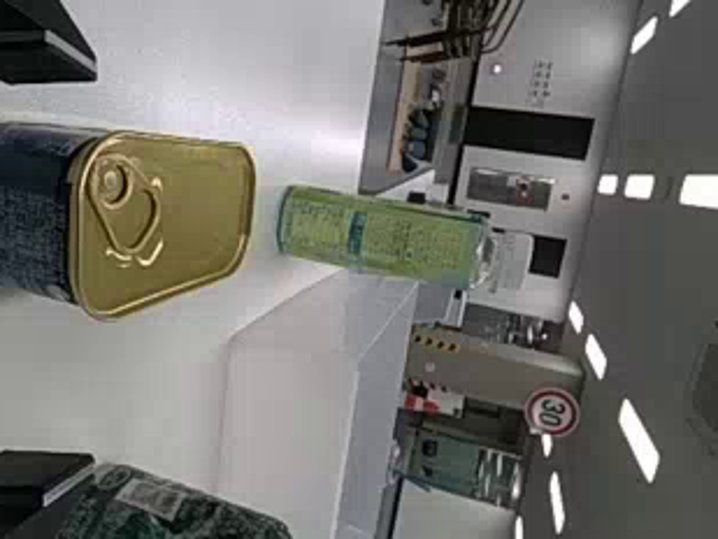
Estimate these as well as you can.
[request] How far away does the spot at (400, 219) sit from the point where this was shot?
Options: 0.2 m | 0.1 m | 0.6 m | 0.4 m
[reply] 0.4 m
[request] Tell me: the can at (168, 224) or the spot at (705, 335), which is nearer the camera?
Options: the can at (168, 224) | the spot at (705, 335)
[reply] the can at (168, 224)
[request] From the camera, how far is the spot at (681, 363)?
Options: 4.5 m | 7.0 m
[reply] 4.5 m
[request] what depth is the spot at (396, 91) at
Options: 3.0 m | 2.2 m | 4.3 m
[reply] 4.3 m
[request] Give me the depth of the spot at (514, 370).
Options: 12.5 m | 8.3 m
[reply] 8.3 m
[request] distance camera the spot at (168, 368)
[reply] 0.3 m
